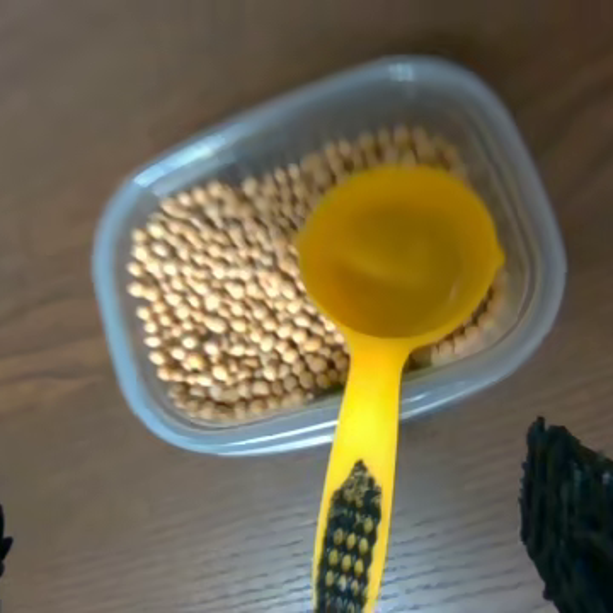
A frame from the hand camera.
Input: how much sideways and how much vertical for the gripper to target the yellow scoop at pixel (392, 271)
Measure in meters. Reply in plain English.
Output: You'd go 0.053 metres right and 0.001 metres up.
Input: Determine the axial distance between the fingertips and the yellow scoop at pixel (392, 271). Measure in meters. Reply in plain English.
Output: Approx. 0.111 metres.
